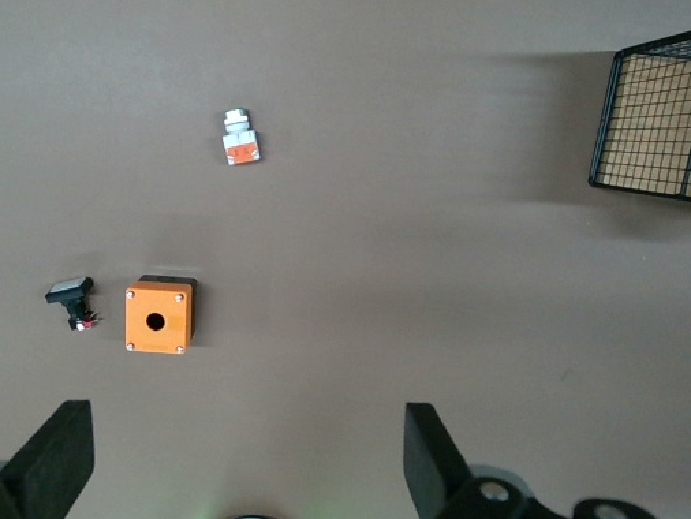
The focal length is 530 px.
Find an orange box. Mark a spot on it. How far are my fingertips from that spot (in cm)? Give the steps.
Where the fingertips would meet: at (248, 432), depth ≈ 16.4 cm
Orange box: at (160, 302), depth ≈ 61.4 cm
Forward = object depth - fingertip depth = 61.4 - 16.4 = 45.0 cm
Right of the fingertips ≈ -13.0 cm
Down from the fingertips ≈ 1.9 cm
Total distance = √(forward² + right² + down²) = √(45.0² + (-13.0)² + 1.9²) = 46.9 cm
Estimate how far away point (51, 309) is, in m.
0.687
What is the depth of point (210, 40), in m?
0.621
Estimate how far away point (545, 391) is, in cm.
68.5
